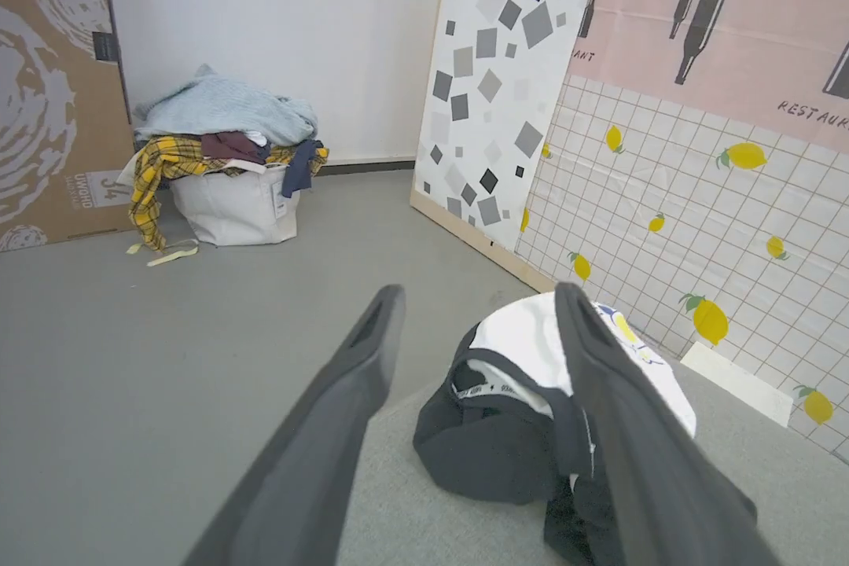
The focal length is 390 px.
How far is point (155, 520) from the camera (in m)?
0.560
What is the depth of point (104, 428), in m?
0.661
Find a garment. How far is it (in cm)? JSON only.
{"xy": [212, 104], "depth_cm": 101.6}
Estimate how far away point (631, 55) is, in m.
0.898
